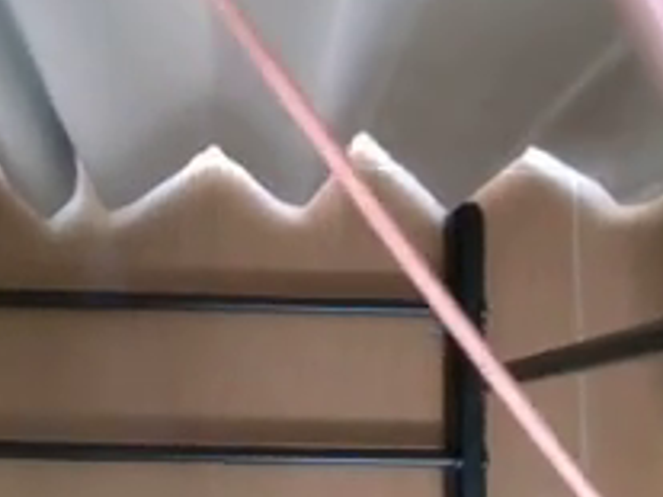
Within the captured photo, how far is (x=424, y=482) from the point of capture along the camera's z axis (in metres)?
1.166

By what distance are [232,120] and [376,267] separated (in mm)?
266

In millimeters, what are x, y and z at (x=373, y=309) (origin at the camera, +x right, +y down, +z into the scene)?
(45, 69, 1188)

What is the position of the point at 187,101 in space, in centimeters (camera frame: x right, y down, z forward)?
(-13.4, -13.6, 96.1)

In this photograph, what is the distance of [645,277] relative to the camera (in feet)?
4.097

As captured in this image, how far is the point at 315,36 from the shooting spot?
0.710 m

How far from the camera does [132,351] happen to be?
115.3 centimetres

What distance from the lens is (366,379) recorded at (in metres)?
1.179

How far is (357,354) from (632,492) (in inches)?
13.57

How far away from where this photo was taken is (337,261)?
1.208m

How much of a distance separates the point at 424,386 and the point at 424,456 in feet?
0.264

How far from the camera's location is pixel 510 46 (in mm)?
821

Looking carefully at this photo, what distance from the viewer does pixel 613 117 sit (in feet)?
3.467

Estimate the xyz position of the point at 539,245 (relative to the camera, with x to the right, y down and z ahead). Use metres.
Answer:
(0.240, -0.003, 1.239)

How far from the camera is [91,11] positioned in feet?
2.196
